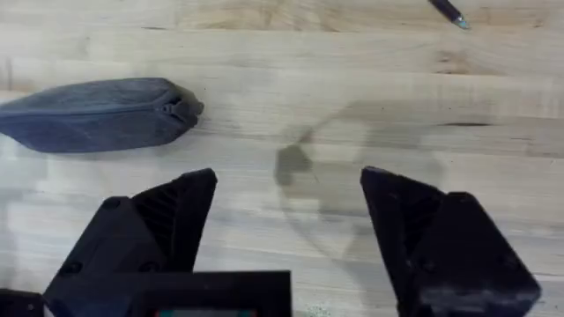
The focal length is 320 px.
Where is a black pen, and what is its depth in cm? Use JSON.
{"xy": [449, 12], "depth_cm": 36.7}
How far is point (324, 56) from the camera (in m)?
0.39
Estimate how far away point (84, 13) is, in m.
0.43
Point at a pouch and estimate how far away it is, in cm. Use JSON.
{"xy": [122, 114], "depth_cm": 34.6}
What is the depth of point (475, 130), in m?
0.38
